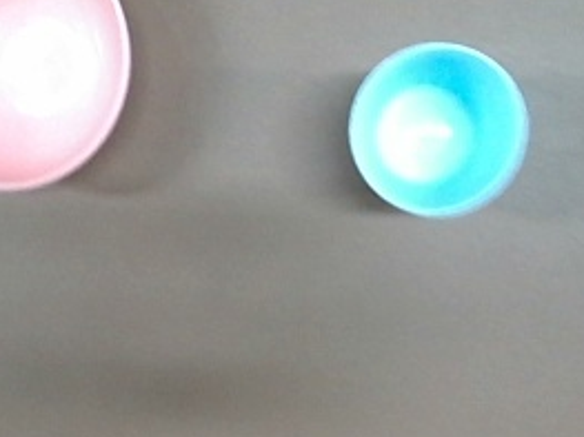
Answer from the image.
Camera-to-point at [320, 356] range?
A) 96.0 cm B) 188.1 cm C) 49.0 cm
C) 49.0 cm
What's the distance from my viewpoint to the point at [431, 103]?
A) 47.8 cm B) 27.0 cm
A) 47.8 cm
If you measured straight from the point at [320, 356] to the point at [431, 103] with a ruler, what would you get?
A) 15.2 cm B) 28.9 cm C) 4.2 cm D) 8.0 cm
A) 15.2 cm
How far into the scene is the point at [94, 129], counting from the camera?
A) 74.9 cm B) 28.0 cm C) 45.8 cm D) 17.1 cm
C) 45.8 cm
Check: the point at [529, 231] nearer than 40 cm to camera?
A) Yes B) No
B) No
